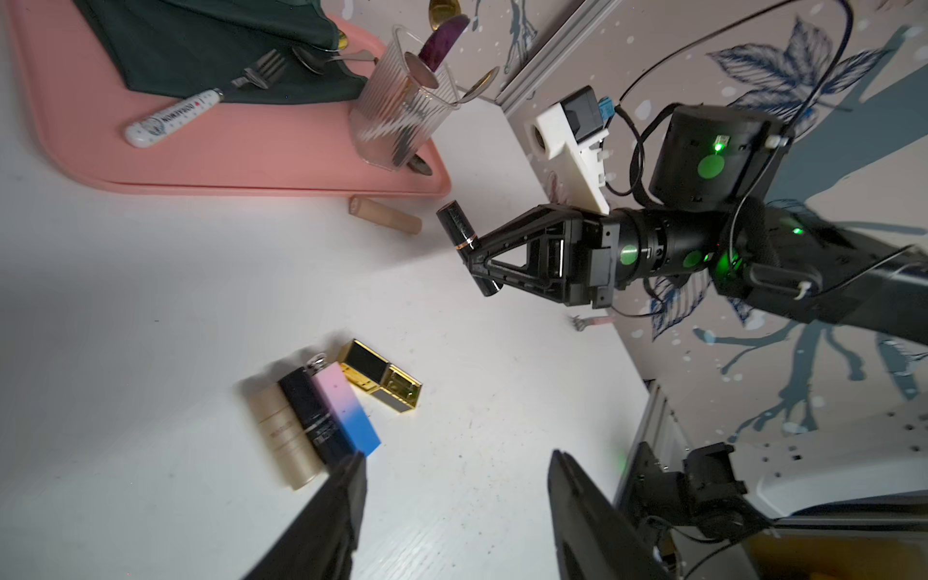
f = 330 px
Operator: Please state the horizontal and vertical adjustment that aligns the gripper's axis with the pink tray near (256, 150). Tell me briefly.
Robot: Move the gripper 18.4 cm left and 5.6 cm up.
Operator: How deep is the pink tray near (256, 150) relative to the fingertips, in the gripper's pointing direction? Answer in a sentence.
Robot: Ignoring sideways offset, the pink tray near (256, 150) is ahead of the fingertips along the gripper's axis by 25.5 cm.
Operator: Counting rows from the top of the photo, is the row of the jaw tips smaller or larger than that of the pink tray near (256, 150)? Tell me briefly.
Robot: The row number is larger for the jaw tips.
